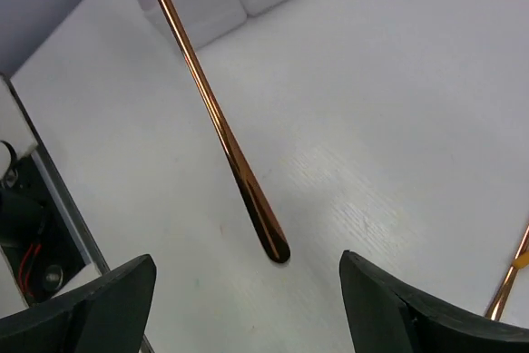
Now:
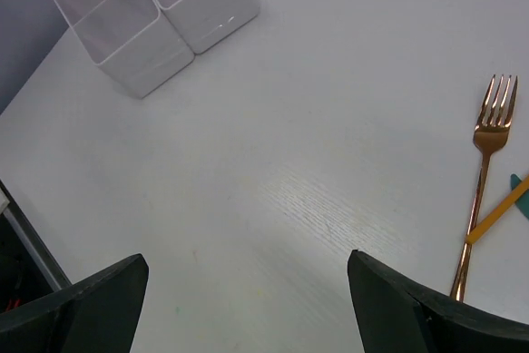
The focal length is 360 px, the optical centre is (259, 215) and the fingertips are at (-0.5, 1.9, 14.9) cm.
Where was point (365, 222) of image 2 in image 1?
[406, 226]
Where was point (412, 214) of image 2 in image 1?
[458, 225]
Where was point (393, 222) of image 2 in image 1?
[436, 231]
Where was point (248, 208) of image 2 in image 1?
[283, 190]
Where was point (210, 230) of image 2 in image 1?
[240, 207]
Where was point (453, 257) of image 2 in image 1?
[494, 278]
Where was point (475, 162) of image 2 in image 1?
out of view
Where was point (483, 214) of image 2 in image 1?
out of view
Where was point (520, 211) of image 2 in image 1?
out of view
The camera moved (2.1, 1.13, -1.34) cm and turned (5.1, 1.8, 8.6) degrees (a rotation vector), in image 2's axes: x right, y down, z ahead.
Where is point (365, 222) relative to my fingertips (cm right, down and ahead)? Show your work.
Same point in image 1: (406, 226)
Lens distortion: small
Without the rotation = (406, 226) rotated by (-5.1, -1.8, -8.6) degrees = (396, 237)
Disparity in x = 396 - 365 = 31 px
Pixels from centre = 396 - 259 = 137 px
Depth = (focal length · move right - pixels from centre · move ahead) / disparity = (360 · 2.1 - 137 · (-1.34)) / 31 = (756 - (-183.58)) / 31 = 939.58 / 31 = 30.3 cm
Right of the camera = (x - centre x) · depth / focal length = (365 - 259) · 30.3 / 360 = 8.9 cm
Down from the camera = (y - centre y) · depth / focal length = (222 - 215) · 30.3 / 360 = 0.6 cm
From the fingertips = (right, down, depth) - fingertips = (8.9, 0.6, 30.3) - (-0.5, 1.9, 14.9) = (9.4, -1.3, 15.4) cm
Is that point where the fingertips would close? no
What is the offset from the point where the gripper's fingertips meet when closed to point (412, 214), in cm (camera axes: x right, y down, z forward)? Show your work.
Same point in image 1: (458, 225)
Lens distortion: small
Without the rotation = (458, 225) rotated by (-5.1, -1.8, -8.6) degrees = (446, 228)
Disparity in x = 446 - 412 = 34 px
Pixels from centre = 446 - 259 = 187 px
Depth = (focal length · move right - pixels from centre · move ahead) / disparity = (360 · 2.1 - 187 · (-1.34)) / 34 = (756 - (-250.58)) / 34 = 1006.58 / 34 = 29.6 cm
Right of the camera = (x - centre x) · depth / focal length = (412 - 259) · 29.6 / 360 = 12.6 cm
Down from the camera = (y - centre y) · depth / focal length = (214 - 215) · 29.6 / 360 = -0.1 cm
From the fingertips = (right, down, depth) - fingertips = (12.6, -0.1, 29.6) - (-0.5, 1.9, 14.9) = (13.1, -2.0, 14.7) cm
Is that point where the fingertips would close? no
